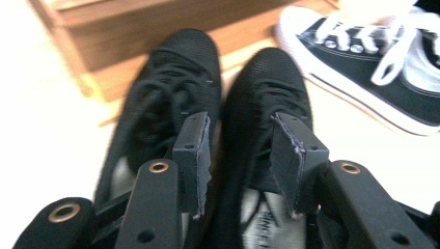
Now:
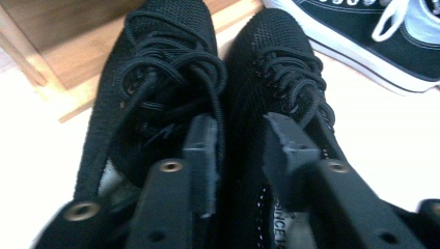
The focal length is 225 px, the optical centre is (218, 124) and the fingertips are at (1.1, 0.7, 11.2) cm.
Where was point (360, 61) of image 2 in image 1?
[364, 102]
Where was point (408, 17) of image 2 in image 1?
[407, 66]
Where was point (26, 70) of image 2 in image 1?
[79, 83]
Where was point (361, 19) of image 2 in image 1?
[364, 65]
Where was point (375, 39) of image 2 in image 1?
[375, 83]
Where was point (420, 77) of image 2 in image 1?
[421, 121]
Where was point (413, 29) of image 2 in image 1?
[412, 77]
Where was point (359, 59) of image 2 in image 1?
[363, 100]
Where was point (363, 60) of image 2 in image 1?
[367, 101]
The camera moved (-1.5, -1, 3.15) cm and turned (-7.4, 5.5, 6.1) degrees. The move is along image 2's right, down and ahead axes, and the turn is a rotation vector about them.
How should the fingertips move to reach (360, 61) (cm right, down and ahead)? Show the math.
In image 1: (364, 102)
Lens distortion: small
Without the rotation = (364, 102) rotated by (7.4, -5.5, -6.1) degrees = (334, 60)
Disparity in x = 334 - 360 = -26 px
Pixels from centre = 334 - 218 = 116 px
Depth = (focal length * move right - pixels from centre * move ahead) / disparity = (225 * (-1.5) - 116 * 3.15) / (-26) = (-337.5 - 365.4) / (-26) = -702.9 / (-26) = 27.0 cm
Right of the camera ≈ 17.2 cm
Down from the camera ≈ -7.6 cm
Offset = (right, down, depth) - fingertips = (17.2, -7.6, 27.0) - (1.1, 0.7, 11.2) = (16.1, -8.3, 15.8) cm
Between the fingers? no
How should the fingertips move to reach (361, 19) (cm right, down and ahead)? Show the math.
In image 1: (364, 65)
Lens distortion: small
Without the rotation = (364, 65) rotated by (7.4, -5.5, -6.1) degrees = (333, 23)
Disparity in x = 333 - 361 = -28 px
Pixels from centre = 333 - 218 = 115 px
Depth = (focal length * move right - pixels from centre * move ahead) / disparity = (225 * (-1.5) - 115 * 3.15) / (-28) = (-337.5 - 362.25) / (-28) = -699.75 / (-28) = 25.0 cm
Right of the camera ≈ 16.0 cm
Down from the camera ≈ -11.8 cm
Offset = (right, down, depth) - fingertips = (16.0, -11.8, 25.0) - (1.1, 0.7, 11.2) = (14.9, -12.5, 13.8) cm
Between the fingers? no
